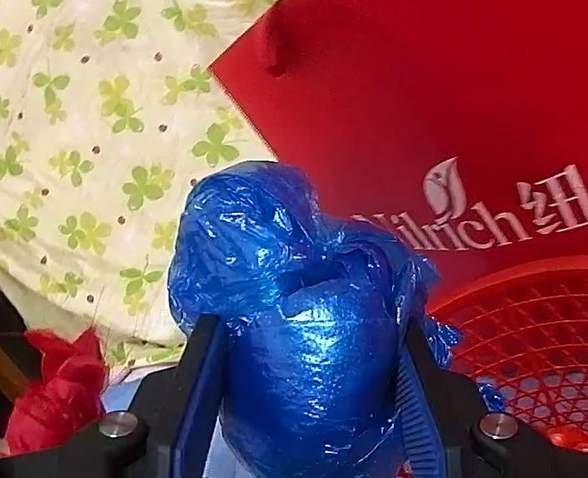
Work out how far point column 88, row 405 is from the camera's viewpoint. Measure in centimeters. 17.9 cm
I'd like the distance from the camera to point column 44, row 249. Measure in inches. 45.8 in
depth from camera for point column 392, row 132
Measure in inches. 9.8 in
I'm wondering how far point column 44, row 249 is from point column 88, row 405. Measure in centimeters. 112.4 cm
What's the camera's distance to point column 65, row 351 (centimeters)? 19.0 cm
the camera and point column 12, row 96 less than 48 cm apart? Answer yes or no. no
